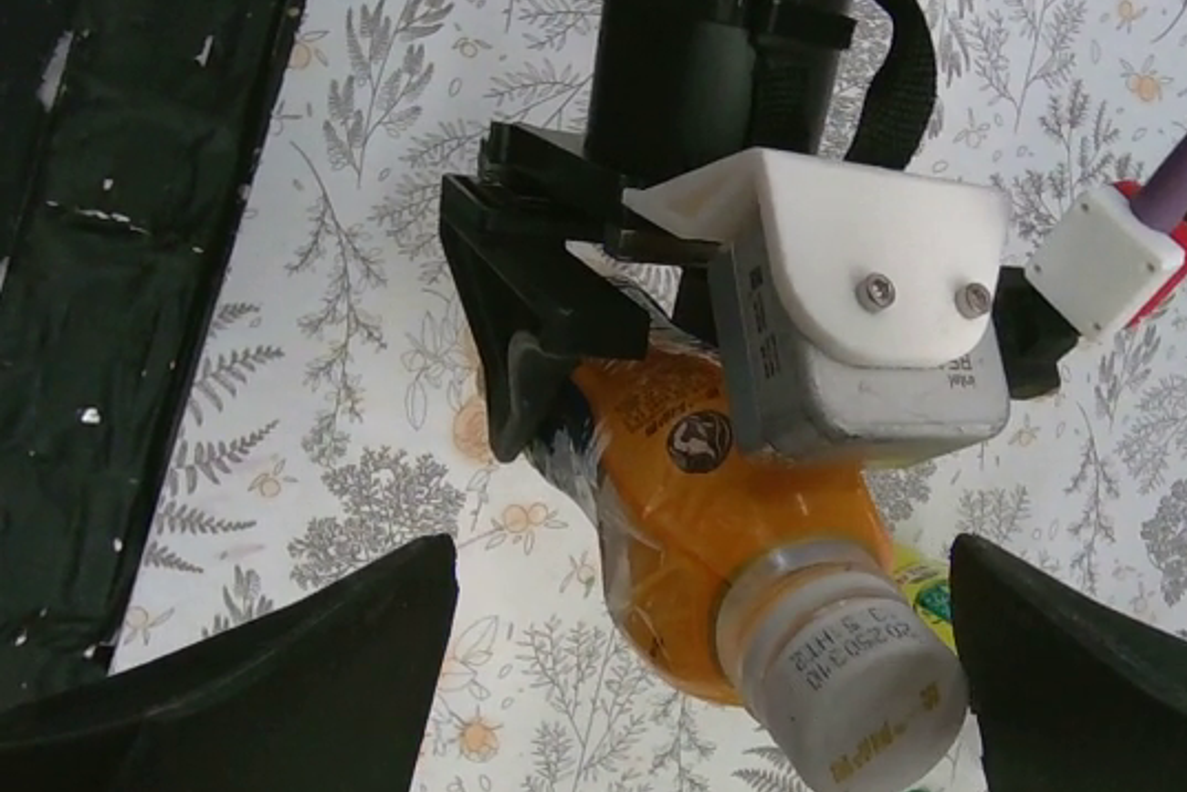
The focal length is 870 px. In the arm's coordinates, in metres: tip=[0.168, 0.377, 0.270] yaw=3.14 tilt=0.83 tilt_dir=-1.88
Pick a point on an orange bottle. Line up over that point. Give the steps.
Orange bottle: at (748, 587)
Spot straight below the gripper: (700, 555)
Offset right in the image ≈ 0.006 m
Offset up in the image ≈ -0.004 m
Image right, in the arm's axes = (cos(yaw), sin(yaw)) = (cos(3.14), sin(3.14)) = (-1.000, 0.002)
Image up, in the arm's axes = (-sin(yaw), cos(yaw)) = (-0.002, -1.000)
Move = offset right · image right + offset up · image up = 0.006 · (-1.000, 0.002) + (-0.004) · (-0.002, -1.000) = (-0.006, 0.004) m
Goal = tip + move = (0.168, 0.377) + (-0.006, 0.004) = (0.162, 0.381) m
Distance to move = √((-0.006)² + 0.004²) = 0.007 m
Lined up already (within 0.02 m)? 0.007 < 0.02, so yes
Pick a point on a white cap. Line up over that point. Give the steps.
White cap: at (852, 682)
Spot straight below the gripper: (700, 555)
Offset right in the image ≈ 0.013 m
Offset up in the image ≈ -0.012 m
Image right, in the arm's axes = (cos(yaw), sin(yaw)) = (cos(3.14), sin(3.14)) = (-1.000, 0.002)
Image up, in the arm's axes = (-sin(yaw), cos(yaw)) = (-0.002, -1.000)
Move = offset right · image right + offset up · image up = 0.013 · (-1.000, 0.002) + (-0.012) · (-0.002, -1.000) = (-0.013, 0.012) m
Goal = tip + move = (0.168, 0.377) + (-0.013, 0.012) = (0.155, 0.389) m
Distance to move = √((-0.013)² + 0.012²) = 0.018 m
Lined up already (within 0.02 m)? 0.018 < 0.02, so yes
